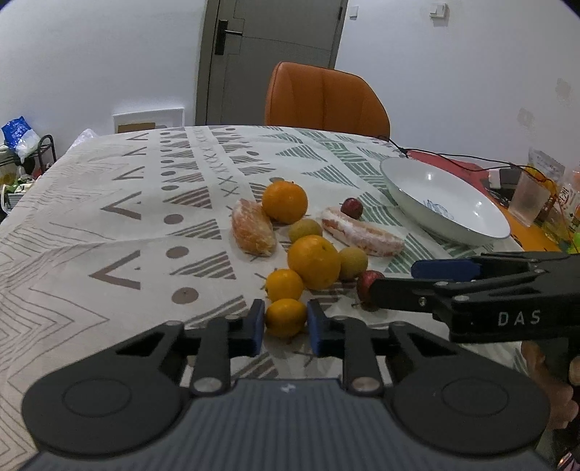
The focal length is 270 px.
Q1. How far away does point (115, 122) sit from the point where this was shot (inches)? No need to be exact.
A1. 49

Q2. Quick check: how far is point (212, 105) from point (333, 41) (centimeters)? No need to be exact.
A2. 91

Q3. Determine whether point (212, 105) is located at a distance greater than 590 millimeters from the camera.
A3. Yes.

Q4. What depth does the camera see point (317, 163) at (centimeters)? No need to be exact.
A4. 38

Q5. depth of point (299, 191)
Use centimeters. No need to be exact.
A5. 24

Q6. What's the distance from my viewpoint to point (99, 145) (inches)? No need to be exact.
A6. 14

